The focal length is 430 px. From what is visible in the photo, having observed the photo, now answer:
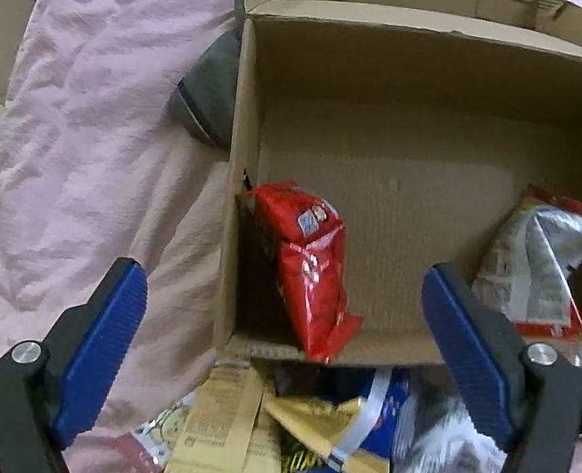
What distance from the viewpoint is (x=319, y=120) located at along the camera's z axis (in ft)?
1.037

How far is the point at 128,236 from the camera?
31.2cm

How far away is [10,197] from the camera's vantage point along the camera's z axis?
0.305 m

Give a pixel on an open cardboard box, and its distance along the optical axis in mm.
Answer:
(418, 43), 229 mm

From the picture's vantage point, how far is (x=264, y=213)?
0.700 feet

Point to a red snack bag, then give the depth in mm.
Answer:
(308, 264), 215 mm

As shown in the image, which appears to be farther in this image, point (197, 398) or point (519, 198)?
point (519, 198)

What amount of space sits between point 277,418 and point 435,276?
5.38 inches

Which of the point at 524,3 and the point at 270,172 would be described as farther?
the point at 524,3

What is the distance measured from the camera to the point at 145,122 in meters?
0.353

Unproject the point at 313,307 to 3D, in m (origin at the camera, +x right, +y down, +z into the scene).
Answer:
(0.011, 0.035, 0.209)

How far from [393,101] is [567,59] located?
0.140 meters

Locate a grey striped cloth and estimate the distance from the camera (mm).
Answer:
(204, 98), 338 mm

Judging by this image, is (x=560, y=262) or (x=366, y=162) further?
(x=366, y=162)

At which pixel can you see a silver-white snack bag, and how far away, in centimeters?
(536,264), 24.2 centimeters

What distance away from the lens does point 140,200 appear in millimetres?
324

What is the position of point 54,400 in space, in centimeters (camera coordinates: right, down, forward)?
(-4.4, 3.3, 6.8)

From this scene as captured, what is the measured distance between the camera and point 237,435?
0.693 ft

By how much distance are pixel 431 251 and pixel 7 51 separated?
89.7 centimetres

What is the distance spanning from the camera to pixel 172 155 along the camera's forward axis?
341mm

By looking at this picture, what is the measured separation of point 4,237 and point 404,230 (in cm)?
32.2
